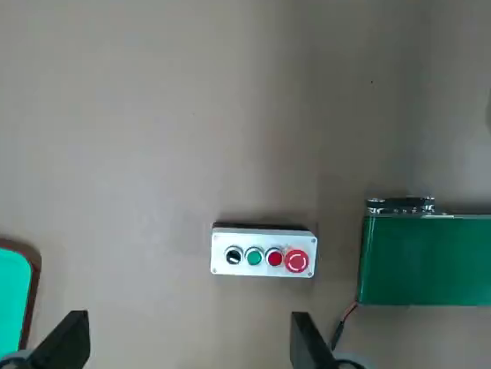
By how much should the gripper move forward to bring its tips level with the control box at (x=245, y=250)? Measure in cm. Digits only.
39
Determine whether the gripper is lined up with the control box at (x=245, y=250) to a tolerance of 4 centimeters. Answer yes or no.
No.
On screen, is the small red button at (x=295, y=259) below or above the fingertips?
Above.
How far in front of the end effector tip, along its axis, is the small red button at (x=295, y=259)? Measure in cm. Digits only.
38
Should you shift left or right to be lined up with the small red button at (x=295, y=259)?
right
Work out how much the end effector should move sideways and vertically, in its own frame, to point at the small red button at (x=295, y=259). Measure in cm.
right: 14, then down: 8
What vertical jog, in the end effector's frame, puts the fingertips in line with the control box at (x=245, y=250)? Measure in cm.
down: 7
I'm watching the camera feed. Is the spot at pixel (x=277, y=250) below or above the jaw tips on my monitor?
Above.
